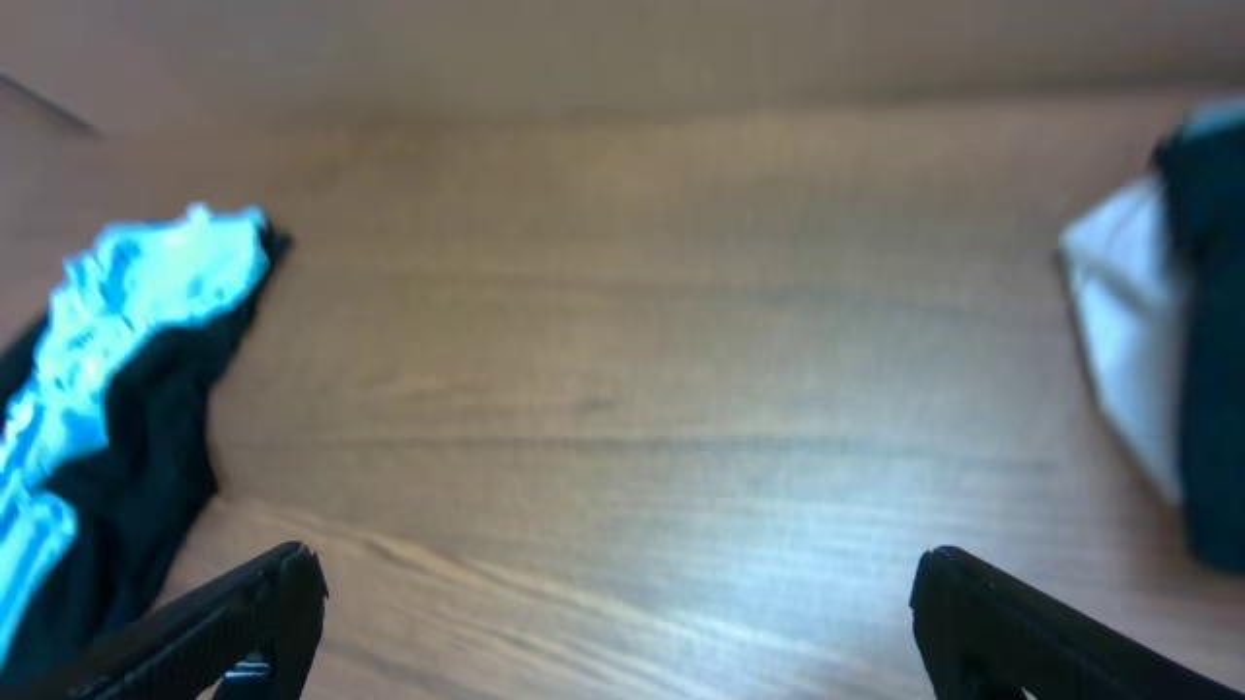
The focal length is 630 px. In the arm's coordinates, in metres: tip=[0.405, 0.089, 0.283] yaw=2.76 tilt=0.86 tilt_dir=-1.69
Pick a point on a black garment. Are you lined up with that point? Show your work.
Black garment: pixel (1199, 162)
Spot straight below the gripper: (767, 602)
Error right in the image ≈ 0.219 m
Error up in the image ≈ 0.189 m
Image right, in the arm's axes = (cos(yaw), sin(yaw)) = (cos(2.76), sin(2.76)) = (-0.928, 0.372)
Image up, in the arm's axes = (-sin(yaw), cos(yaw)) = (-0.372, -0.928)
Move = error right × image right + error up × image up = 0.219 × (-0.928, 0.372) + 0.189 × (-0.372, -0.928) = (-0.274, -0.094) m
Target = tip + move = (0.405, 0.089) + (-0.274, -0.094) = (0.131, -0.005) m
Distance to move = √((-0.274)² + (-0.094)²) = 0.290 m
Lined up (within 0.02 m)? 0.290 ≥ 0.02, so no
